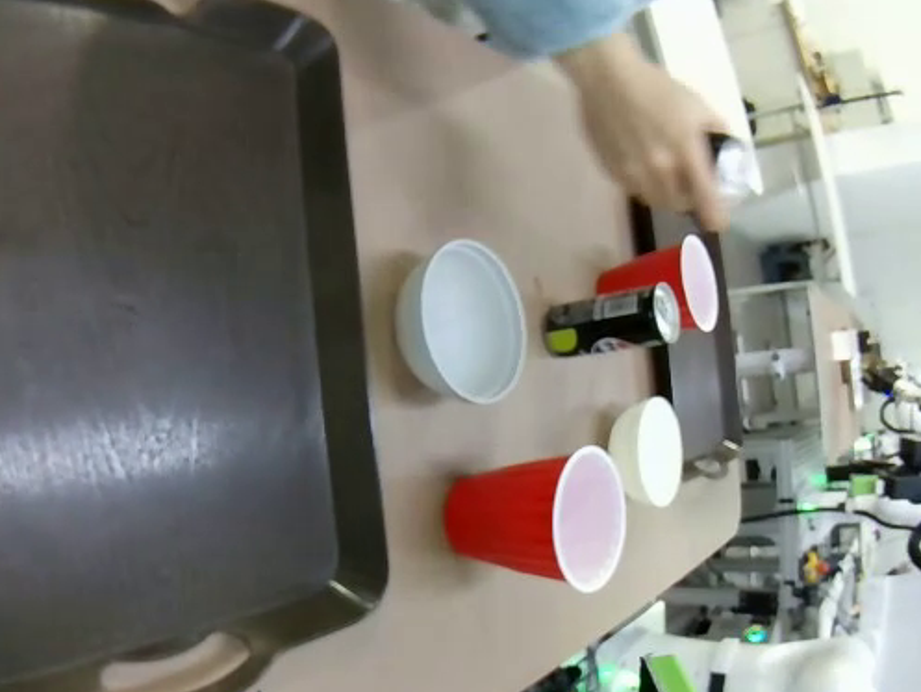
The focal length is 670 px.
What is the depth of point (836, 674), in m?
0.743
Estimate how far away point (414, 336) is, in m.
0.437
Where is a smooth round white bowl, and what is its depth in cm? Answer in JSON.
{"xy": [645, 451], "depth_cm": 65.9}
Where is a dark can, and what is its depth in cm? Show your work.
Position in the image: (616, 321)
Edges: (607, 296), (616, 349)
Size in pixels = √((616 - 607)² + (349 - 296)²) = 54 px
Actual size ≈ 4.7 cm
Depth = focal length × actual size / size in pixels = 670 × 4.7 / 54 = 58.3 cm
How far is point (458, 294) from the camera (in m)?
0.488
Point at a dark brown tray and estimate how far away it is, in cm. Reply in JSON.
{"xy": [119, 457], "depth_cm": 31.4}
